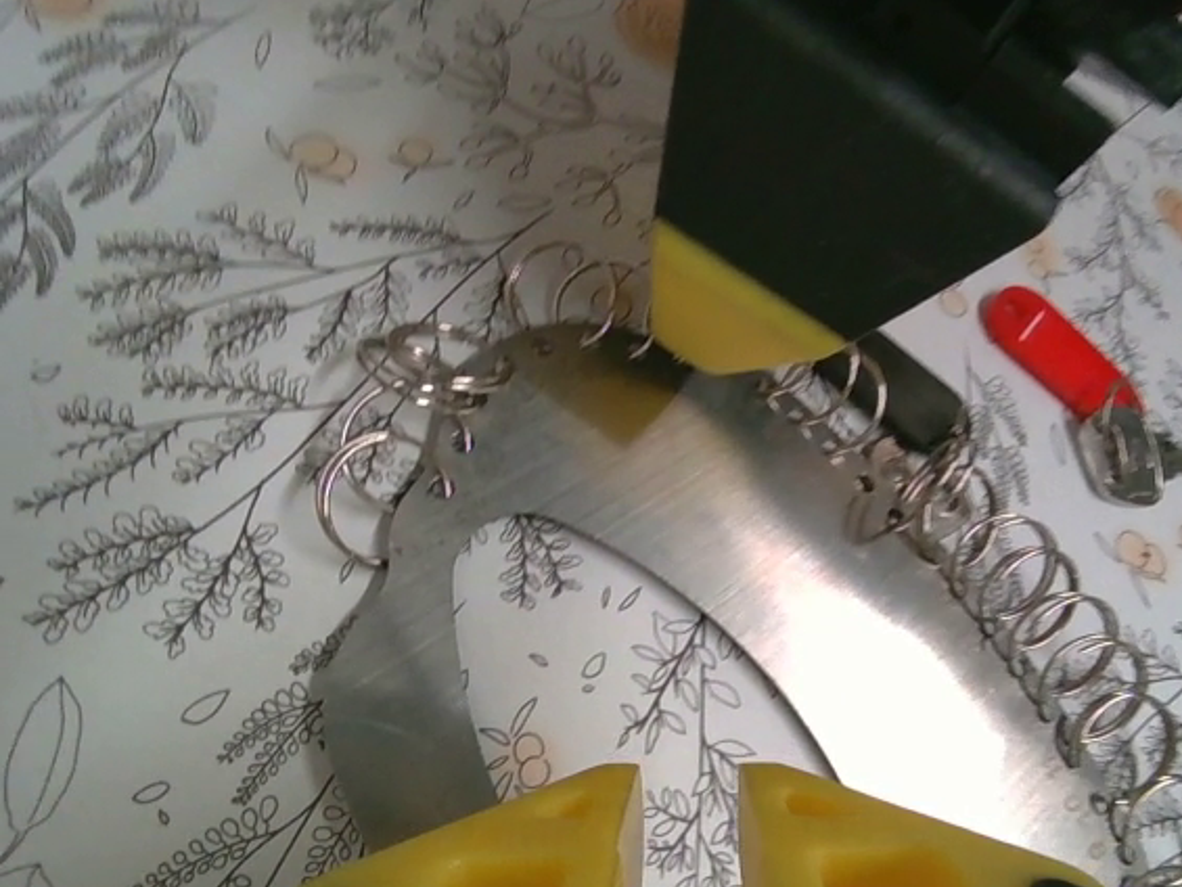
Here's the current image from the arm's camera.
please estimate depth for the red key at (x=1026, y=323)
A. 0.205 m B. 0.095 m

A

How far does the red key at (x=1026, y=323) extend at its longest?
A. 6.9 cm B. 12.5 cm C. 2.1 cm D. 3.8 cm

D

